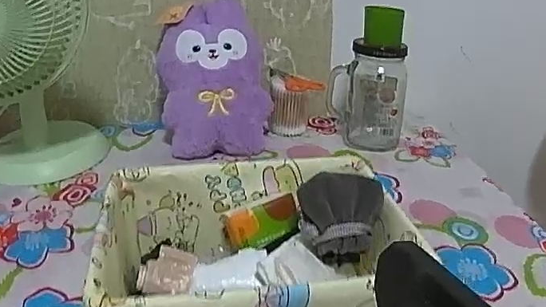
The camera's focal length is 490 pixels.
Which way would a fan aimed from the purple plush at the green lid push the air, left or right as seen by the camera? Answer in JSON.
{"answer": "right"}
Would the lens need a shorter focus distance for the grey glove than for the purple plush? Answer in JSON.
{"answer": "yes"}
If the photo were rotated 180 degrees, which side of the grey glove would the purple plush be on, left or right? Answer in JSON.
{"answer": "right"}
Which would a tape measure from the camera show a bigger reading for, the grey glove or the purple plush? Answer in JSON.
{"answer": "the purple plush"}
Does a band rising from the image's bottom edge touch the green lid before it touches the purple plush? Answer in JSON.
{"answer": "no"}
